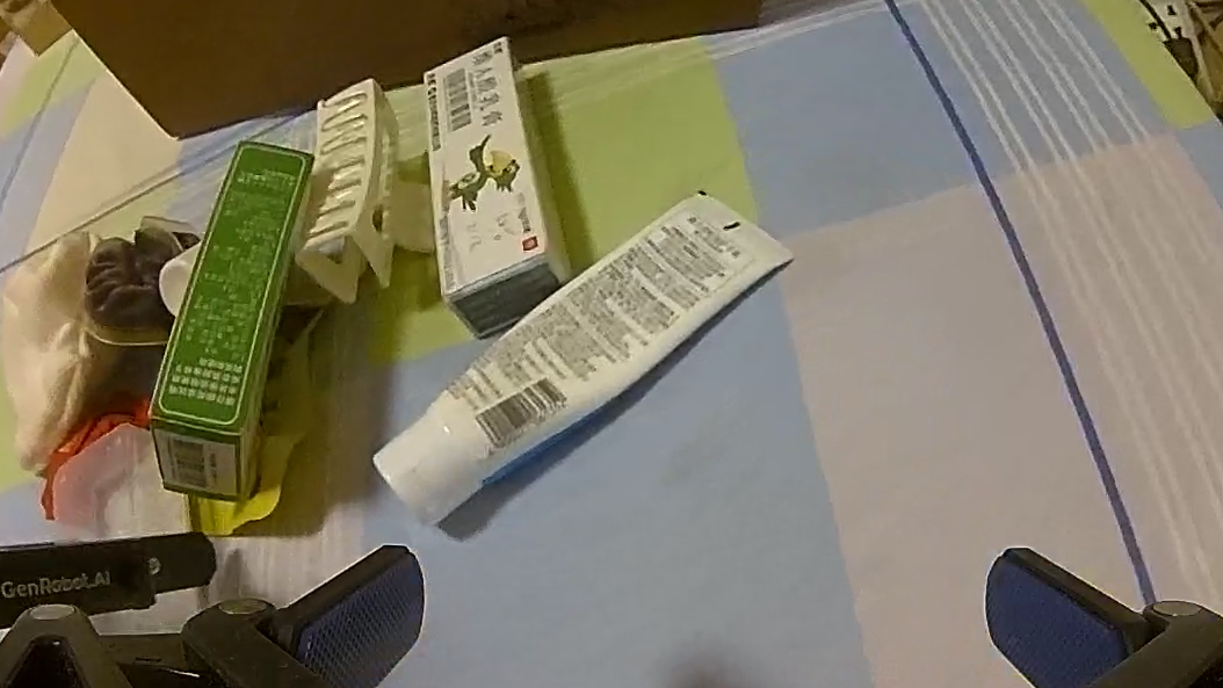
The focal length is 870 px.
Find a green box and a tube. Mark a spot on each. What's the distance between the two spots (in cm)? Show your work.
Green box: pixel (214, 375), depth ~ 23.0 cm
Tube: pixel (638, 302), depth ~ 27.3 cm
Gap in the image plane ~ 12.8 cm
Depth gap = 27.3 - 23.0 = 4.3 cm
Total distance = sqrt(gap in the image plane**2 + depth gap**2) = sqrt(12.8**2 + 4.3**2) = 13.5 cm
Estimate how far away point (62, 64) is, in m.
0.551
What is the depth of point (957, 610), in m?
0.209
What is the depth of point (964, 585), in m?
0.212
